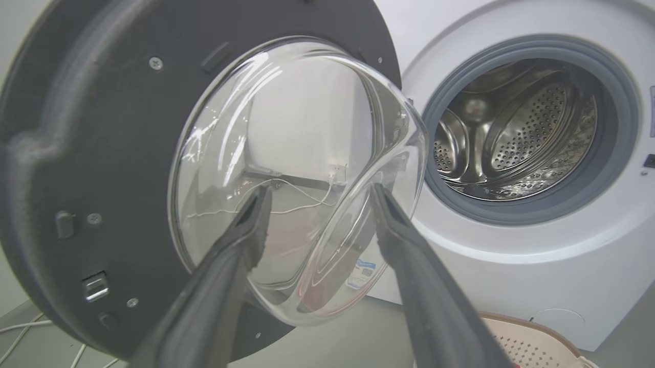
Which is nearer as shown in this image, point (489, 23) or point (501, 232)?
point (489, 23)

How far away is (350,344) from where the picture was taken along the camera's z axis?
0.589 metres

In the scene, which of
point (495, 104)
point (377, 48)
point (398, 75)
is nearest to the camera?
point (377, 48)

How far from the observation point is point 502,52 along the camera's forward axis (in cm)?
38.8

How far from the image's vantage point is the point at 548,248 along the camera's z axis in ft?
1.578

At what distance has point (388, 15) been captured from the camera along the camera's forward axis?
1.307 ft

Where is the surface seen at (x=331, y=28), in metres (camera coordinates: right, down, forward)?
(0.005, -0.146, 0.243)

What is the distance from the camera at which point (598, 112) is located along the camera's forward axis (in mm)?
390

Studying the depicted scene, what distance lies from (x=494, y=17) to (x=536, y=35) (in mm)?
68

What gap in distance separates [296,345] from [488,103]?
33.49 inches

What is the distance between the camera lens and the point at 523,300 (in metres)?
0.530

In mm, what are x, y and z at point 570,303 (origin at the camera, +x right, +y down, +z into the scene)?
(511, 264, 497)

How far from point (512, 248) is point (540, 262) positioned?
0.054 metres

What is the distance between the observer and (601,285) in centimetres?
46.1

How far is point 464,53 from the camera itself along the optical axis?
0.406 metres

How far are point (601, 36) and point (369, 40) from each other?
0.352 meters

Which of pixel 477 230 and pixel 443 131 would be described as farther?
pixel 443 131

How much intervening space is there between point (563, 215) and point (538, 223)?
0.043m

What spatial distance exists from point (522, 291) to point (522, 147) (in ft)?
1.404

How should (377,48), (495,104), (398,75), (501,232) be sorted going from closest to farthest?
(377,48), (398,75), (501,232), (495,104)

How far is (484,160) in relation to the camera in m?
0.813

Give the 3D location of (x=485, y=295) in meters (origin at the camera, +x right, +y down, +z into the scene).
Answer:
(0.358, 0.265, 0.553)

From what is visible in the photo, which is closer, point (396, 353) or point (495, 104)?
point (396, 353)
